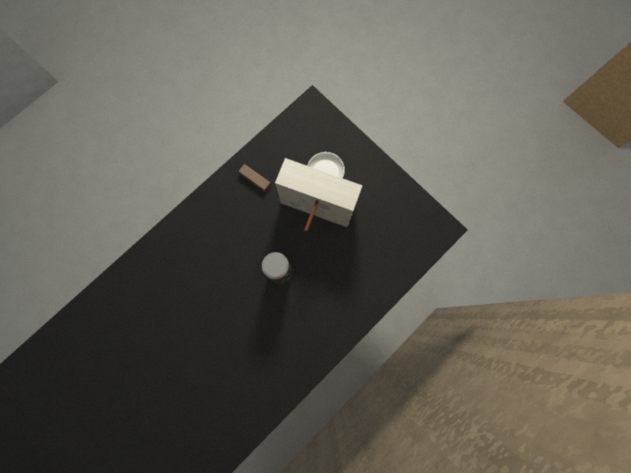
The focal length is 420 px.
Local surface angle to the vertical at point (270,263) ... 89°
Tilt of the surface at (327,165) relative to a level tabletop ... 1°
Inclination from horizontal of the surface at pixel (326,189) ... 0°
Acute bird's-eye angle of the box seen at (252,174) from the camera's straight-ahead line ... 54°
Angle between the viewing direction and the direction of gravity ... 11°
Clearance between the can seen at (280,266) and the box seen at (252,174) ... 16.8 cm
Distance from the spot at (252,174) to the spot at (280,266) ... 26.8 cm
